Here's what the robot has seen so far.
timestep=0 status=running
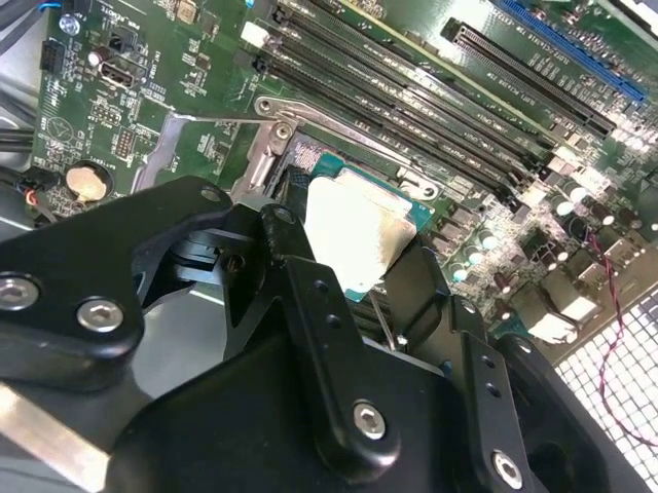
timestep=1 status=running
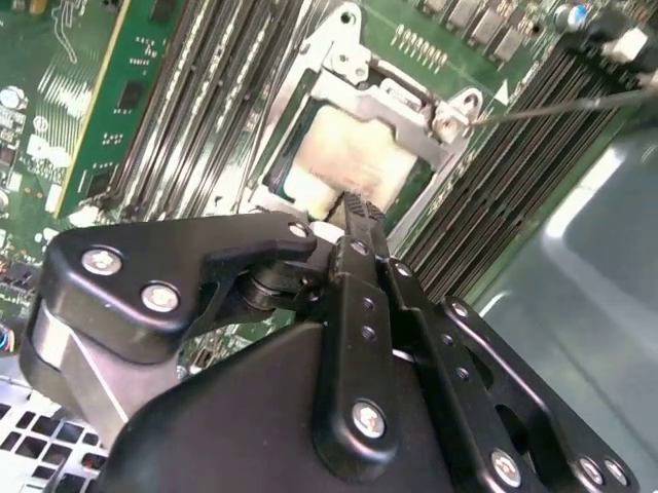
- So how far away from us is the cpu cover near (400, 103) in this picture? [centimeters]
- approximately 15.1 cm
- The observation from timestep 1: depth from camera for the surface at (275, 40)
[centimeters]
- approximately 14.3 cm
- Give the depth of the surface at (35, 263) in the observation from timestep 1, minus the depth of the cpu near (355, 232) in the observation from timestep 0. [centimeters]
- 3.3 cm
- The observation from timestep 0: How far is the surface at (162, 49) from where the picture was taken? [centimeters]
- approximately 17.8 cm
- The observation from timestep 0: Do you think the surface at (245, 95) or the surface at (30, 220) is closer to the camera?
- the surface at (245, 95)
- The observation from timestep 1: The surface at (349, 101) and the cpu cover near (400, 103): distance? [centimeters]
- approximately 1.9 cm
